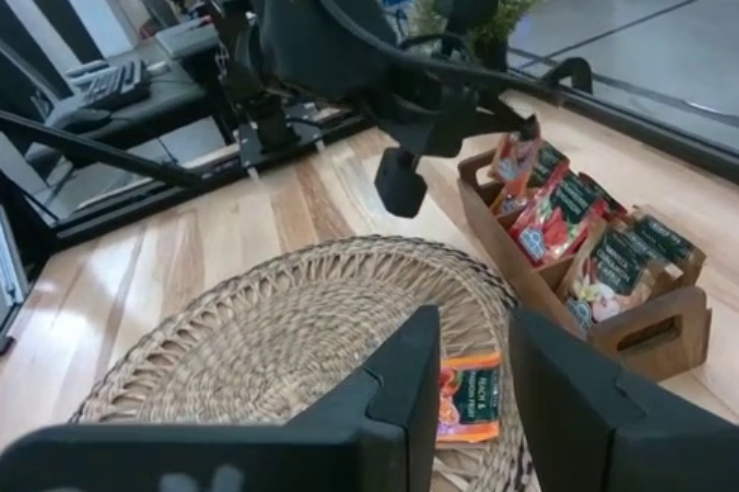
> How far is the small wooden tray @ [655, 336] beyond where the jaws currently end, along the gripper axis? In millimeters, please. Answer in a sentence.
The remaining forward travel before the fingers are even with the small wooden tray @ [655, 336] is 148 millimetres.
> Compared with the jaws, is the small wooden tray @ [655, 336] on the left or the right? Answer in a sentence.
To grasp the small wooden tray @ [655, 336], the jaws have to slide right.
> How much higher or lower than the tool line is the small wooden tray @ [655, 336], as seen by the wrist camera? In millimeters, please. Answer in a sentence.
In the wrist camera image, the vertical offset of the small wooden tray @ [655, 336] from the gripper's pointing line is 96 millimetres down.
